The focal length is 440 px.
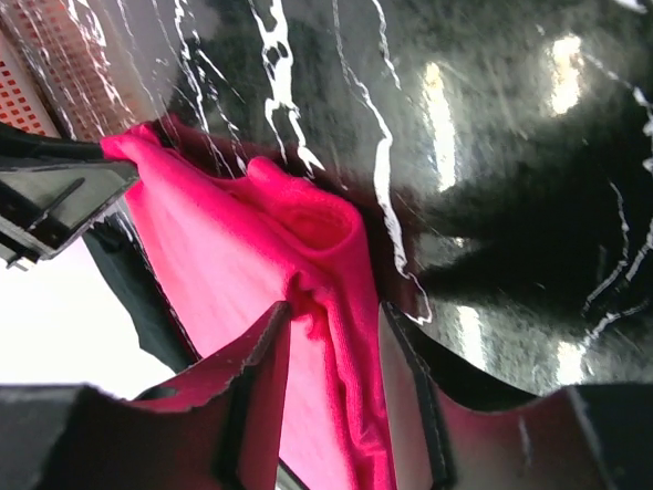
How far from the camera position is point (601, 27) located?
0.229ft

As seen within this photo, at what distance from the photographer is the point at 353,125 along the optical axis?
129 mm

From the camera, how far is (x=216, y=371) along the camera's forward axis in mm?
86

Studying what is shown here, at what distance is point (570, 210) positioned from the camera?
0.089 m

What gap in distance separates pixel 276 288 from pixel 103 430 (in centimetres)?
11.4

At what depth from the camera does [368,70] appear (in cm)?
11.4

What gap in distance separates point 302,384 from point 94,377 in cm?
87.0

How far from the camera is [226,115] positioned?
191 mm

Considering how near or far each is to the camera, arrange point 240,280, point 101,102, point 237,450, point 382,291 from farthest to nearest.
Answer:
1. point 101,102
2. point 240,280
3. point 382,291
4. point 237,450

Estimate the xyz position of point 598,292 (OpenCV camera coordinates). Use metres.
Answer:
(0.060, 0.011, 0.093)

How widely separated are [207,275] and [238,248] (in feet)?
0.283

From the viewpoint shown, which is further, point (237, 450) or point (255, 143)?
point (255, 143)

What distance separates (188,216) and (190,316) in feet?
0.528

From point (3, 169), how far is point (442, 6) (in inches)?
11.18

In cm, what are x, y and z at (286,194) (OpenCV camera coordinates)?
(-1.5, -1.9, 16.2)

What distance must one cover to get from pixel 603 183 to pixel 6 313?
3.072 ft

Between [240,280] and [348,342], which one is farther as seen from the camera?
[240,280]

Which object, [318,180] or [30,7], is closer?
[318,180]

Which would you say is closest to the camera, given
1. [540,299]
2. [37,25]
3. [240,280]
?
[540,299]

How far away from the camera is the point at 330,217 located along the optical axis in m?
0.152

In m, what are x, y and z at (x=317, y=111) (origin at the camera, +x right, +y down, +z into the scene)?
(-0.003, -0.043, 0.139)

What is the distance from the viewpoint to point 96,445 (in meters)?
0.037

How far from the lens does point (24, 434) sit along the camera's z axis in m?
0.032
